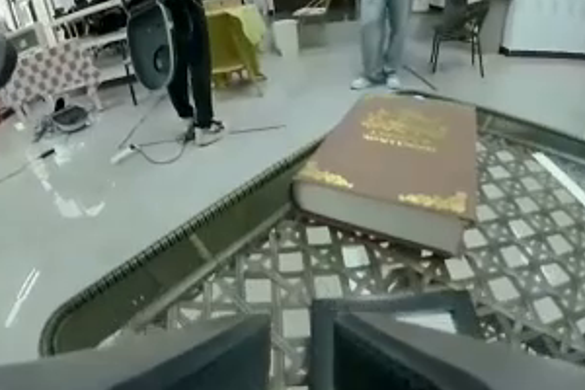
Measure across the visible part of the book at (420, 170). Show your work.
Physical span ≈ 14.8 cm
Opposite edges: (322, 144), (477, 186)
Span in pixels = √((477 - 322)² + (186 - 144)²) = 161 px
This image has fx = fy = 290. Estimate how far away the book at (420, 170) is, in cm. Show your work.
Depth = focal length × physical span / span in pixels = 290 × 14.8 / 161 = 26.7 cm
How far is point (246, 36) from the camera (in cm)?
198.4
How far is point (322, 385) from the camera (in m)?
0.161
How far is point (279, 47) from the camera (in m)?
3.360
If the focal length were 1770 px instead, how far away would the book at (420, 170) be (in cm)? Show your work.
Depth = focal length × physical span / span in pixels = 1770 × 14.8 / 161 = 162.7 cm
